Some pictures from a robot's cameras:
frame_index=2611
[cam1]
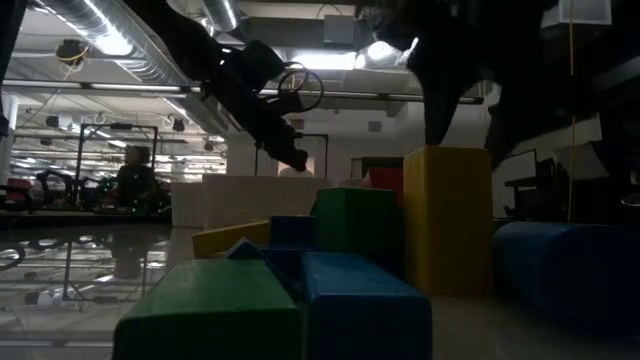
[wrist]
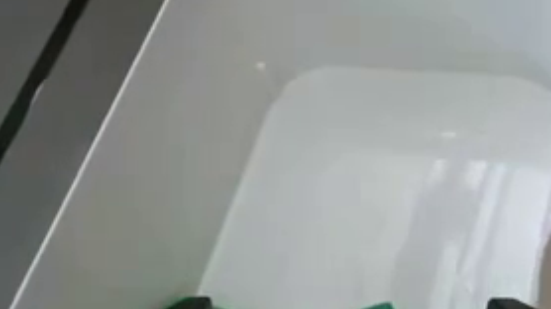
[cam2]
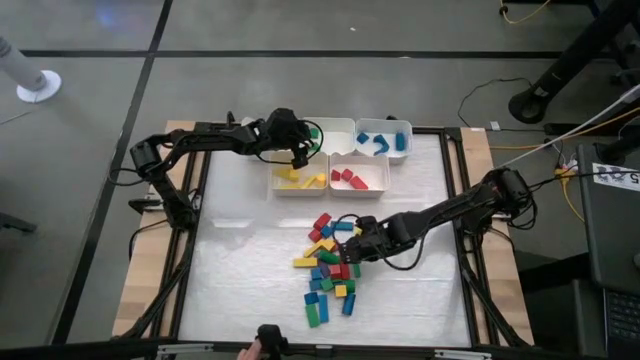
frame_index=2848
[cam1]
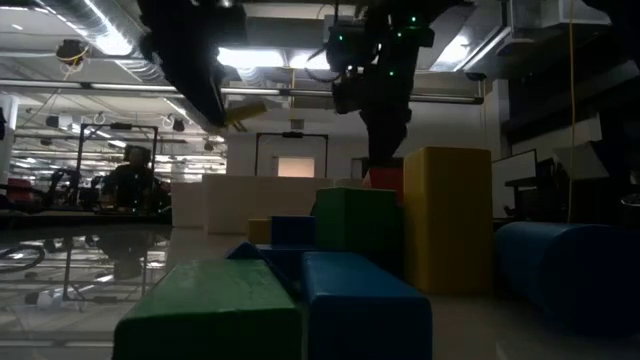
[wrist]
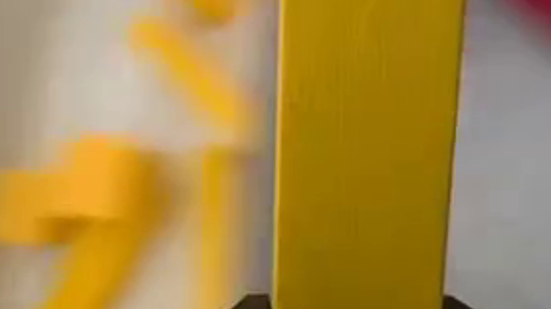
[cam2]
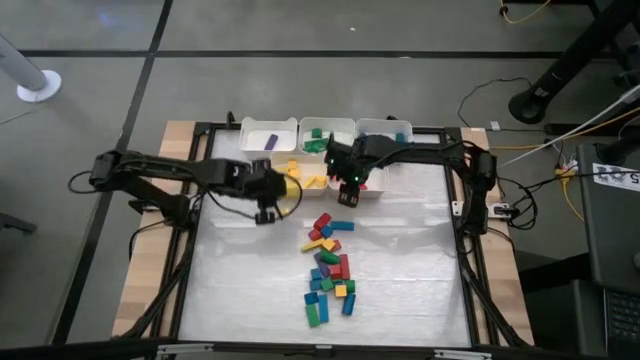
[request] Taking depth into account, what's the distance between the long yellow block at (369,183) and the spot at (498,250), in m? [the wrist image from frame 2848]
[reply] 0.166
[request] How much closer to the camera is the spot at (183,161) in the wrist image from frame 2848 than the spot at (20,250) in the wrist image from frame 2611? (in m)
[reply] 1.230
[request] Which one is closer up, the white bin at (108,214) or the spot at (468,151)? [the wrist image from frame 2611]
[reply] white bin at (108,214)
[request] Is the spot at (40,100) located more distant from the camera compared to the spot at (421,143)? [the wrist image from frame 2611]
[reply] Yes
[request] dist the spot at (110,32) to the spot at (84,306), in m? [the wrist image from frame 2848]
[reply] 0.122
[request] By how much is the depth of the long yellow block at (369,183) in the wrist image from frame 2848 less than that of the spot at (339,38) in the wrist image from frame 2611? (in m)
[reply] 0.189
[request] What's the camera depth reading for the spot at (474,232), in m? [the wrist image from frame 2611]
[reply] 0.230
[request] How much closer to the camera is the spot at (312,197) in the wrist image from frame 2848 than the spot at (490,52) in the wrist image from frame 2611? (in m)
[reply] 0.167
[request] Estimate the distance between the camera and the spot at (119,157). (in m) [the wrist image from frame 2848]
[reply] 0.229
